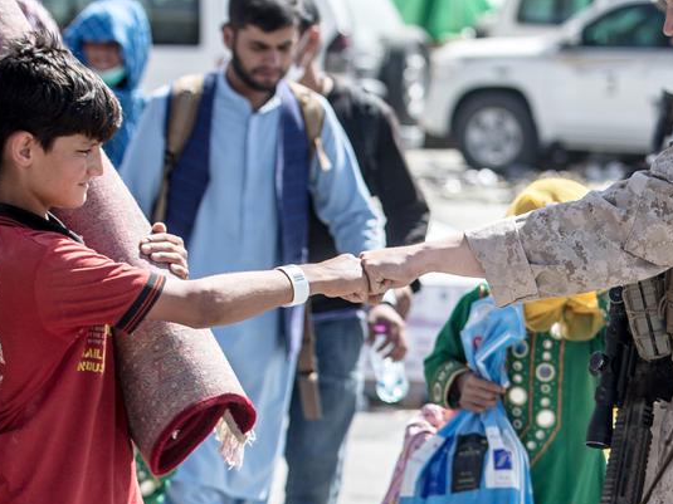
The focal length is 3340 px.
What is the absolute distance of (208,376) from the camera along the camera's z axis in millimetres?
6335

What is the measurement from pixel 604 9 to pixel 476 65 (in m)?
1.92

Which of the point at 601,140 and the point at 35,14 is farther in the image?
the point at 601,140

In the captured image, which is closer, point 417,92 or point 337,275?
point 337,275

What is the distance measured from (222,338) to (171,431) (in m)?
3.33

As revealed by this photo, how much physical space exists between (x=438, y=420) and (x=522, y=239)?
275 cm

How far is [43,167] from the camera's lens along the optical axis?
6079 millimetres

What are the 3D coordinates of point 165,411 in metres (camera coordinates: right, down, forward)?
(-0.32, 0.30, 6.29)

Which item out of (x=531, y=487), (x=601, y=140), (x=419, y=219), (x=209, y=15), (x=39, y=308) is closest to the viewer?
(x=39, y=308)

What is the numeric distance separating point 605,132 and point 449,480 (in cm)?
2668

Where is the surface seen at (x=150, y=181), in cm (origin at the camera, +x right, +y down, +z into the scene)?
(-54, -20, 971)

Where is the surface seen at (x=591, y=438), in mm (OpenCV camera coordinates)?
(566, 413, 7393)

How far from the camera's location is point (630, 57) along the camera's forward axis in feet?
112

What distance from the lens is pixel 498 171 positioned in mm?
35890

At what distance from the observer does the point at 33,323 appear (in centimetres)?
605

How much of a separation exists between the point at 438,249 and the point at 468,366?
8.01 ft

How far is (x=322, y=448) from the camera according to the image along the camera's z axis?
1029cm

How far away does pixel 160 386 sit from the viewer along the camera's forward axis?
20.7 feet

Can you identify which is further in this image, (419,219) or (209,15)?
(209,15)

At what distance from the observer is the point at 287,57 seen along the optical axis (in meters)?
9.97

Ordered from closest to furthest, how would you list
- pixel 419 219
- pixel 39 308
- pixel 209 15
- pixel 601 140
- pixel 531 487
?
pixel 39 308 < pixel 531 487 < pixel 419 219 < pixel 209 15 < pixel 601 140

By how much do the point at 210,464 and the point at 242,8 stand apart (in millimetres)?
1393

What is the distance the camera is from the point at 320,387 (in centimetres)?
1034
